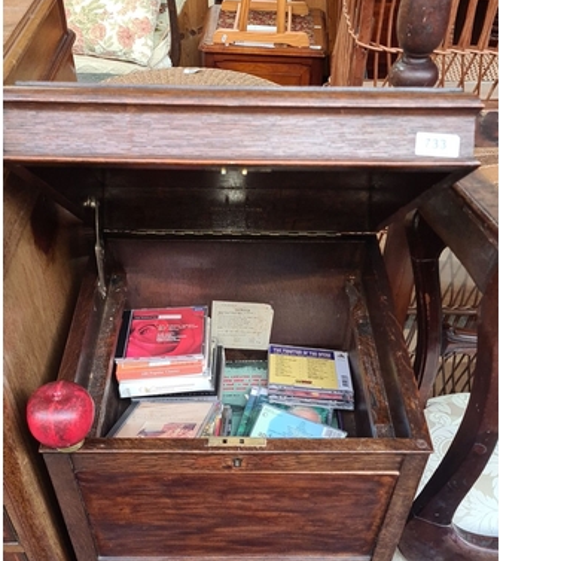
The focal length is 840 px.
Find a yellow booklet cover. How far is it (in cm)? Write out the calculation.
Pixel: (308, 368)
Edge pixels: (270, 362), (348, 374)
Apparent size = √((348 − 270)² + (374 − 362)²) = 79 px
Real size ≈ 13.7 cm
Distance = focal length × real size / apparent size = 840 × 13.7 / 79 = 145.7 cm
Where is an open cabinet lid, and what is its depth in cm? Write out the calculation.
Pixel: (240, 146)
Edge pixels: (3, 142), (476, 159)
Apparent size = √((476 − 3)² + (159 − 142)²) = 473 px
Real size ≈ 53.6 cm
Distance = focal length × real size / apparent size = 840 × 53.6 / 473 = 95.2 cm
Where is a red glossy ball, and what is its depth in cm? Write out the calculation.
Pixel: (60, 414)
Edge pixels: (34, 436), (85, 390)
Apparent size = √((85 − 34)² + (436 − 390)²) = 69 px
Real size ≈ 8.5 cm
Distance = focal length × real size / apparent size = 840 × 8.5 / 69 = 103.5 cm
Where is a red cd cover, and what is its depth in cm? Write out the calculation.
Pixel: (165, 332)
Edge pixels: (125, 341), (204, 326)
Apparent size = √((204 − 125)² + (341 − 326)²) = 80 px
Real size ≈ 13.5 cm
Distance = focal length × real size / apparent size = 840 × 13.5 / 80 = 141.8 cm
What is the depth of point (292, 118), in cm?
93.7
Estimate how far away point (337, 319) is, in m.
1.507
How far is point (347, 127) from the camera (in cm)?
94.3
